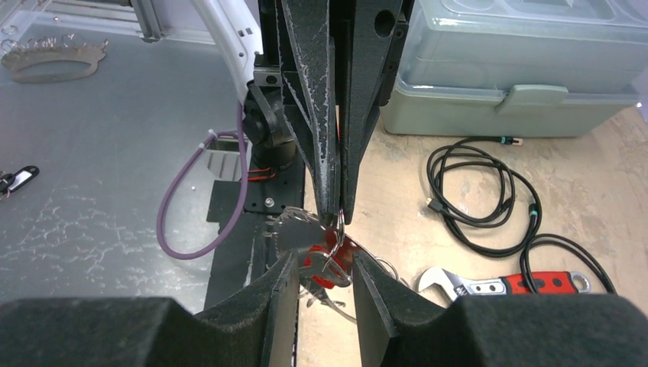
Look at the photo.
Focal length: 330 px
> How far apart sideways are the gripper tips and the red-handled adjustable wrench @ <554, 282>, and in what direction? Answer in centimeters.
right 31.2
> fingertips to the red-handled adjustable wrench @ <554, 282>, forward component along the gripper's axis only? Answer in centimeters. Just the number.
13.3
